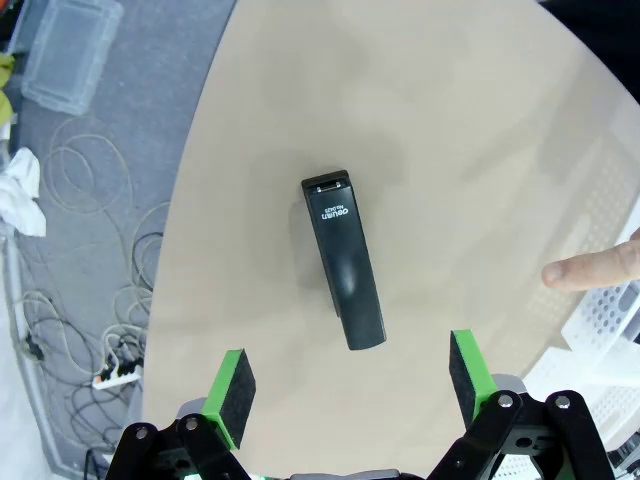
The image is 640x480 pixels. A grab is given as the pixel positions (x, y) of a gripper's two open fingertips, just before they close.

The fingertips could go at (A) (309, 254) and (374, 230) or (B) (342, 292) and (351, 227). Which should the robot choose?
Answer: A

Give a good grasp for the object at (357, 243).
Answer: [[310, 267], [380, 246]]

